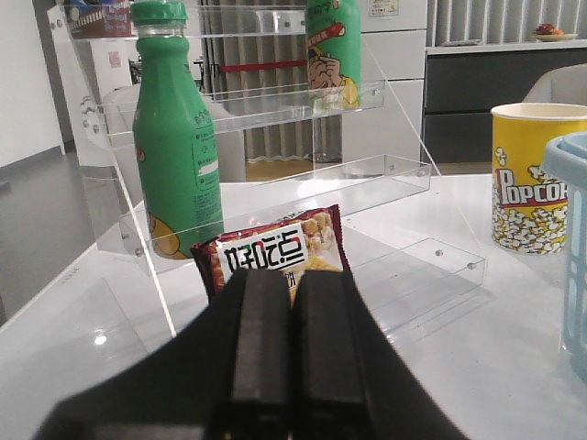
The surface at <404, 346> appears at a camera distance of 0.414 meters.
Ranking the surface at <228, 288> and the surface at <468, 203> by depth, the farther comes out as the surface at <468, 203>.
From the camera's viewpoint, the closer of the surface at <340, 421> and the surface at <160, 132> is the surface at <340, 421>.
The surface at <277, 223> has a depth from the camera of 0.381 meters.
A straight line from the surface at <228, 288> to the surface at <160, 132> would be 0.270 meters long.
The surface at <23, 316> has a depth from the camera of 0.493 meters.
